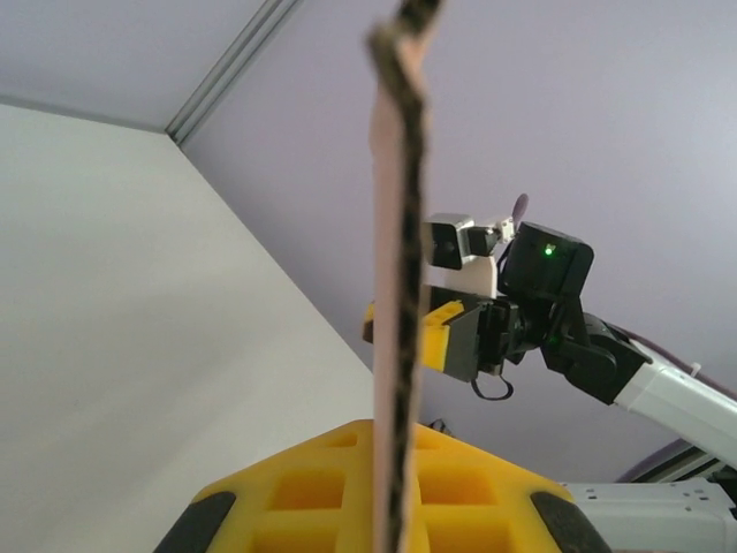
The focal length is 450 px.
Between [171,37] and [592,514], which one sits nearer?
[592,514]

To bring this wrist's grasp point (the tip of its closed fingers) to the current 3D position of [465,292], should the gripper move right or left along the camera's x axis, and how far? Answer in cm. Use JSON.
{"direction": "right", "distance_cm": 7.9}

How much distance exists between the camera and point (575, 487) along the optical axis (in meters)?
0.474

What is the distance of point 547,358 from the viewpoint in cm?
38.8

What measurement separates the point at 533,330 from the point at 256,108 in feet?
2.237

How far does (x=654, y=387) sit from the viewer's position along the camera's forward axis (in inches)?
15.44

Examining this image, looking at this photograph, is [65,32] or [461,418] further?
[461,418]

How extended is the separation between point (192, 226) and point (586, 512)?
2.032 feet

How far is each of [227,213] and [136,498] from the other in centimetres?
54.1

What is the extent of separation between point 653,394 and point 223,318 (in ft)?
1.586

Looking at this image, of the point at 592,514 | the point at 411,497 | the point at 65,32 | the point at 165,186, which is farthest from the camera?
the point at 165,186

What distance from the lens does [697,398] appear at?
39.1cm

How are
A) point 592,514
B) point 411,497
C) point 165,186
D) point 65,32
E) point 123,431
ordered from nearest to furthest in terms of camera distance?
point 411,497
point 123,431
point 592,514
point 65,32
point 165,186

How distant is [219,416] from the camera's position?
1.544 ft

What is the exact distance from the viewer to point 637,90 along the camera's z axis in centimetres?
70.6

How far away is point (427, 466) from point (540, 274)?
1.088 ft

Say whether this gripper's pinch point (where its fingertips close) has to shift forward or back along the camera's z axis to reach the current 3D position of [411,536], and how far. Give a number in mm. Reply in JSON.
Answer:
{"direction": "back", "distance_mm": 38}

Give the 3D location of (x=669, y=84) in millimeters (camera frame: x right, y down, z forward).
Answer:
(474, -298, 694)

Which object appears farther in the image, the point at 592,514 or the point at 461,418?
the point at 461,418

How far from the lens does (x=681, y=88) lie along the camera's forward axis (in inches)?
27.20

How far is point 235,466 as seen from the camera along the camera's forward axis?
0.443 metres

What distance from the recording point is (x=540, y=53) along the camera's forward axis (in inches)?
28.74

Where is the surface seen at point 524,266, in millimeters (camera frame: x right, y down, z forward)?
(133, -8, 374)

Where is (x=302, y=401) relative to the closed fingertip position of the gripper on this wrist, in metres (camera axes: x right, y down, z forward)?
(-0.085, 0.131, 0.506)

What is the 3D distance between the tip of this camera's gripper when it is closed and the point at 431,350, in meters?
0.228

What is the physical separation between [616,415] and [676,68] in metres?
0.582

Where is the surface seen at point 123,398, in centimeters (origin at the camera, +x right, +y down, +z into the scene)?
(-21.4, 10.8, 39.9)
